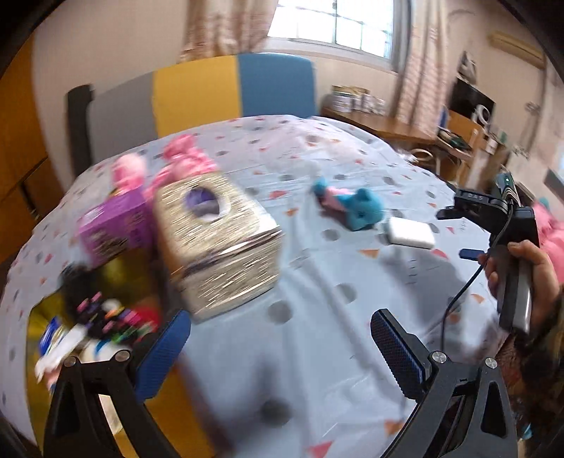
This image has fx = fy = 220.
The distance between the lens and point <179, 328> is 9.1cm.
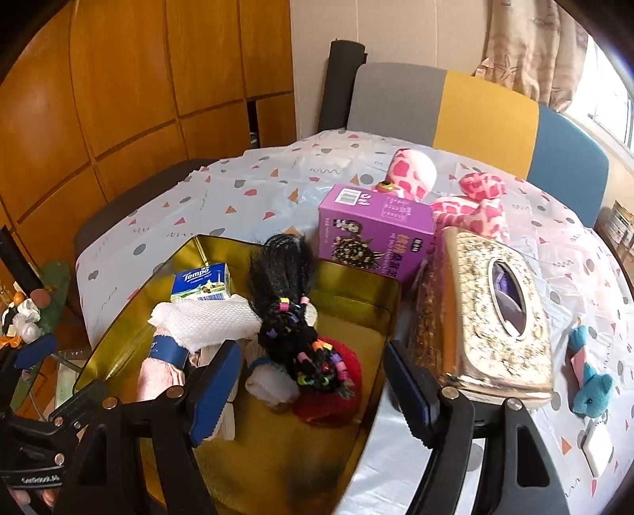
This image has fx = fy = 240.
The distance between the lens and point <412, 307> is 26.6cm.
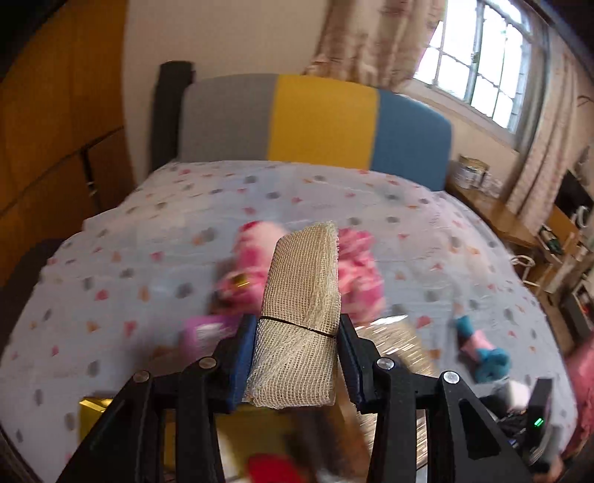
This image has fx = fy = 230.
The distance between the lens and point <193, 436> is 4.2cm.
